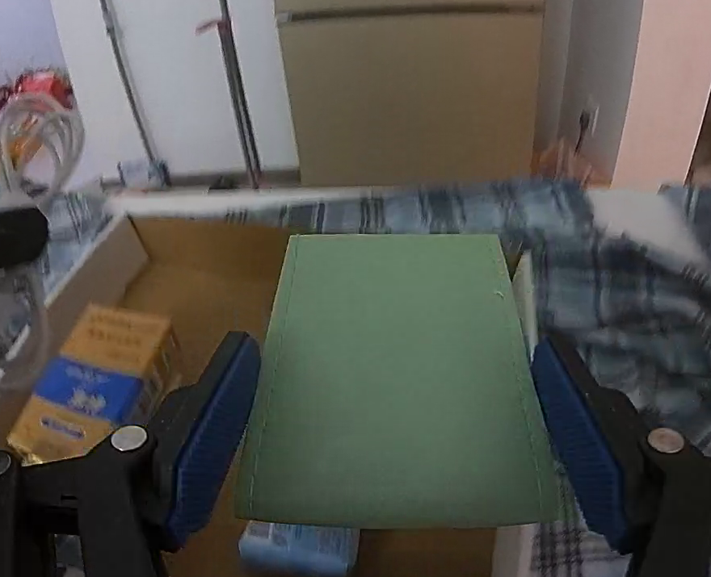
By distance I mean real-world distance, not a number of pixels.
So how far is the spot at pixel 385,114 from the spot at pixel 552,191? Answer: roughly 69.4 centimeters
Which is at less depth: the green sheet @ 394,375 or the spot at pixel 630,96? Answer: the green sheet @ 394,375
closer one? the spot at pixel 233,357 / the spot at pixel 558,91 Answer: the spot at pixel 233,357
